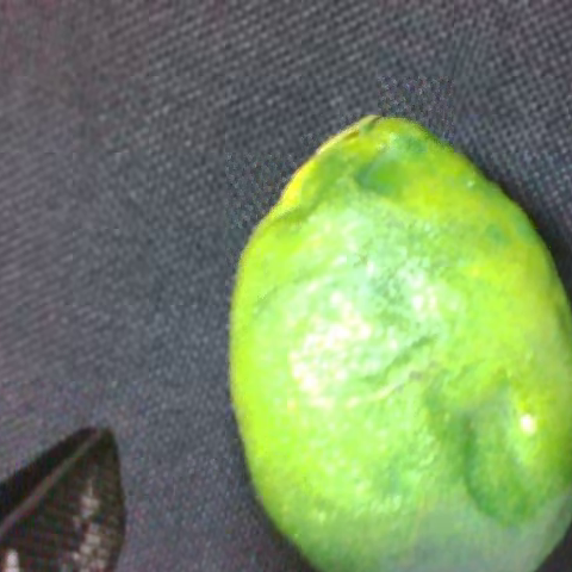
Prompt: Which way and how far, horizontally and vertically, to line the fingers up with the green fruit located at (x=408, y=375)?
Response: You'd go 0.2 cm to the right and 2.0 cm up.

